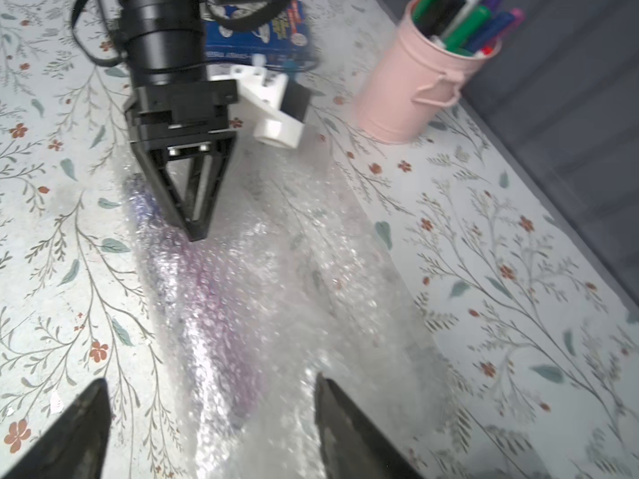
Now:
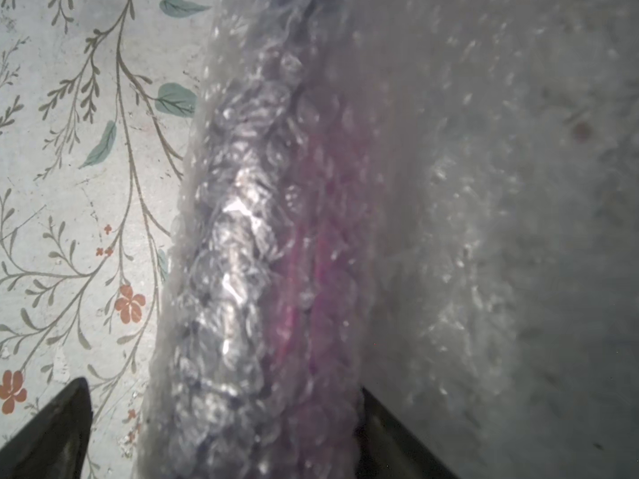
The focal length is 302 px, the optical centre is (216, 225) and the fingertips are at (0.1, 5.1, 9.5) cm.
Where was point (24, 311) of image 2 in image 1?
[24, 379]
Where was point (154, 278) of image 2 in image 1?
[111, 333]
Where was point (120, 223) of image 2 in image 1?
[87, 310]
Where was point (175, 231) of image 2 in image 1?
[121, 307]
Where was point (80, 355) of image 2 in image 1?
[69, 391]
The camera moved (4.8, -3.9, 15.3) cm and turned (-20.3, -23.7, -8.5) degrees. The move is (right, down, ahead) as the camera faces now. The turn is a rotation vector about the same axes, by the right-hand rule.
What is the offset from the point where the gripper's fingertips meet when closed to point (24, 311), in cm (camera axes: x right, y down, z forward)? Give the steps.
Same point in image 1: (24, 379)
Lens distortion: small
With the camera's turn undone = (24, 379) rotated by (20.3, 23.7, 8.5) degrees = (170, 233)
Shift in x = 170 - 24 = 146 px
Pixels from centre = 170 - 216 = -46 px
Depth = (focal length * move right - pixels from centre * move ahead) / shift = (302 * 4.8 - (-46) * 15.3) / 146 = (1449.6 - (-703.8)) / 146 = 2153.4 / 146 = 14.7 cm
Right of the camera: about -9.3 cm
Down from the camera: about 3.9 cm
From the fingertips = (right, down, depth) - fingertips = (-9.3, 3.9, 14.7) - (0.1, 5.1, 9.5) = (-9.4, -1.2, 5.2) cm
Would the fingertips close on that exact spot? no
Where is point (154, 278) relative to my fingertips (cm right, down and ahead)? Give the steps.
Same point in image 1: (111, 333)
Lens distortion: small
With the camera's turn undone = (111, 333) rotated by (20.3, 23.7, 8.5) degrees = (237, 212)
Shift in x = 237 - 154 = 83 px
Pixels from centre = 237 - 216 = 21 px
Depth = (focal length * move right - pixels from centre * move ahead) / shift = (302 * 4.8 - 21 * 15.3) / 83 = (1449.6 - 321.3) / 83 = 1128.3 / 83 = 13.6 cm
Right of the camera: about -2.8 cm
Down from the camera: about 2.2 cm
From the fingertips = (right, down, depth) - fingertips = (-2.8, 2.2, 13.6) - (0.1, 5.1, 9.5) = (-2.9, -2.9, 4.1) cm
Would the fingertips close on that exact spot? no
